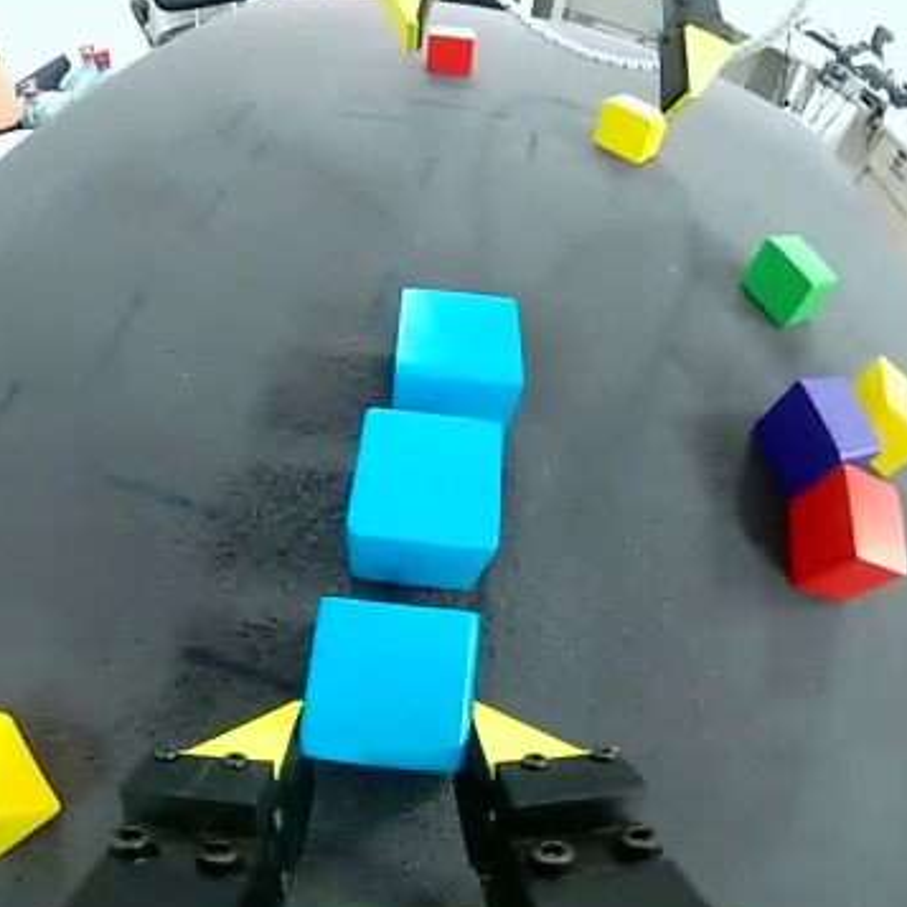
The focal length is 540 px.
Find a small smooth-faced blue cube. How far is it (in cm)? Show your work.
Position in the image: (456, 367)
Edge pixels: (398, 348), (522, 362)
Size in pixels = sqrt((522 - 398)**2 + (362 - 348)**2) = 125 px
Real size ~ 3.0 cm
Depth = focal length * real size / size in pixels = 540 * 3.0 / 125 = 13.0 cm
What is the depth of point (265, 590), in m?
0.127
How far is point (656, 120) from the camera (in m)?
0.203
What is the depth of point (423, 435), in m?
0.112
